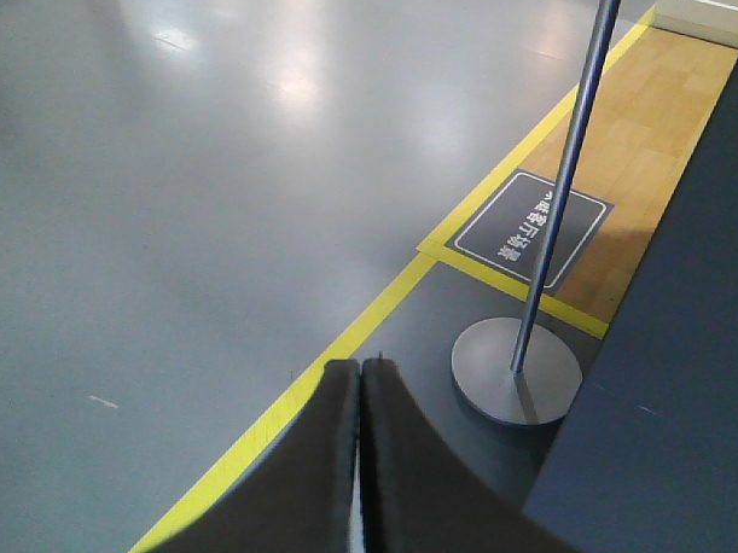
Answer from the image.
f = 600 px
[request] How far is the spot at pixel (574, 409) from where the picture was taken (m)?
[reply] Roughly 0.68 m
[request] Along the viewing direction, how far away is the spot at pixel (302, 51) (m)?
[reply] Roughly 2.46 m
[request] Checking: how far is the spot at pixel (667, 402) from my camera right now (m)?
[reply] Roughly 0.60 m
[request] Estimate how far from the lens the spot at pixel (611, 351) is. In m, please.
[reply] Roughly 0.60 m
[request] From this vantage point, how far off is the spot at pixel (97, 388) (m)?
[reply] Roughly 1.29 m
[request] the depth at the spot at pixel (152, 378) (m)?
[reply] Roughly 1.30 m
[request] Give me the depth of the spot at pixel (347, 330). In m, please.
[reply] Roughly 1.39 m
